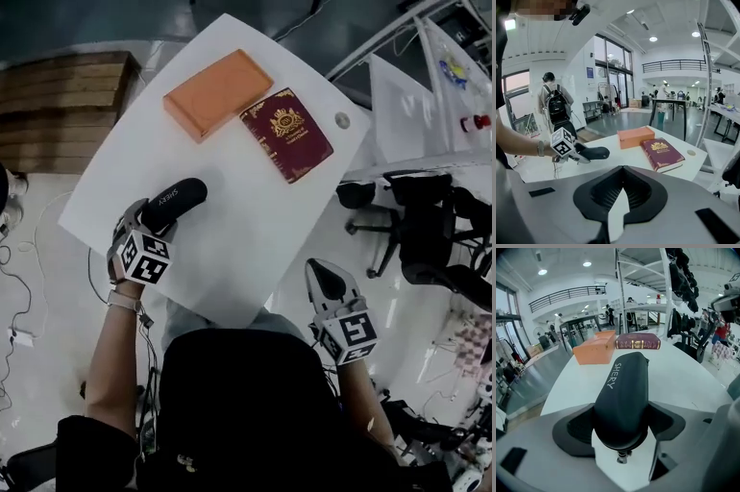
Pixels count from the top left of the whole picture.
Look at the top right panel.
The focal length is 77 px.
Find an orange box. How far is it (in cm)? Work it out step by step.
Location: (636, 136)
Opposite edges: (618, 140), (654, 134)
Apparent size = sqrt((654 - 618)^2 + (140 - 134)^2) = 36 px
Actual size: about 24.5 cm
Distance = focal length * actual size / apparent size = 77 * 24.5 / 36 = 52.4 cm
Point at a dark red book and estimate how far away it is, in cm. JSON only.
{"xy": [663, 154], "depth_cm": 35.9}
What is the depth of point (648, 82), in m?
5.101
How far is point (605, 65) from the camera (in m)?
3.188
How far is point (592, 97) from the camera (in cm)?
281.6
